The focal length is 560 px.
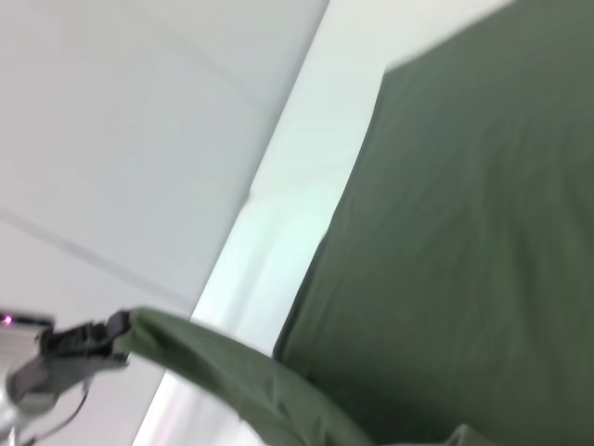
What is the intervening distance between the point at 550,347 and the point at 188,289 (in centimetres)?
67.8

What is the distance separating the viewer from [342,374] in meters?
0.503

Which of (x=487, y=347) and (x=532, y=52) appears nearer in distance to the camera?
(x=487, y=347)

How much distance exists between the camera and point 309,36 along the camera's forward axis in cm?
109.9

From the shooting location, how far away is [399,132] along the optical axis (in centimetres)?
63.3

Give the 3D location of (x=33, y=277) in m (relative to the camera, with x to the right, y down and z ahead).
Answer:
(-0.384, 0.075, 0.812)

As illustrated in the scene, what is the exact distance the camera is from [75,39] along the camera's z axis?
86.9cm

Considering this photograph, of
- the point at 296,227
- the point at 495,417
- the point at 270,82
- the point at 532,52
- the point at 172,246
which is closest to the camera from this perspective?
the point at 495,417

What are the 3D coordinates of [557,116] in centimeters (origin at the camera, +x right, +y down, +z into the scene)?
(19.7, -8.4, 43.8)

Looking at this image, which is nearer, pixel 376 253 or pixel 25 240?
pixel 376 253

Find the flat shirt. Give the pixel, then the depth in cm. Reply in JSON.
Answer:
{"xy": [463, 232], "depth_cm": 46.3}

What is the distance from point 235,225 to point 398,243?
1.568ft

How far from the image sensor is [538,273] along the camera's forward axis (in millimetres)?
380

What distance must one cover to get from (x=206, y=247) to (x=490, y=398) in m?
0.659

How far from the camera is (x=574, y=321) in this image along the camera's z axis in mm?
342

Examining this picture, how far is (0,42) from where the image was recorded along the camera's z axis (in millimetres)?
812

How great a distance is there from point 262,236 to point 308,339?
287 mm

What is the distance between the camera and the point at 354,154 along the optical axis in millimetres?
706
